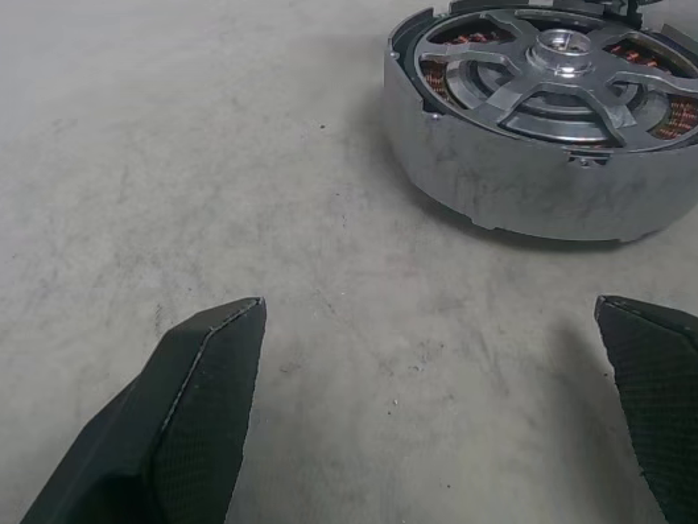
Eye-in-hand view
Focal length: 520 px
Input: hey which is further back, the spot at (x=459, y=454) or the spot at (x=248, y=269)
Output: the spot at (x=248, y=269)
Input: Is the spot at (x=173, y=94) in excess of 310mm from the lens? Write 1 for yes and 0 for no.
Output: 0
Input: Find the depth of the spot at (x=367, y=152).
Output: 154mm
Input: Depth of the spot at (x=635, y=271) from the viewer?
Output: 118mm
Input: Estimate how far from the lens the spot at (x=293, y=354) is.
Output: 104mm
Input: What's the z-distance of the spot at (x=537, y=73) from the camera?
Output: 125mm
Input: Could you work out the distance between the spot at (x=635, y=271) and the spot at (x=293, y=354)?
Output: 80mm
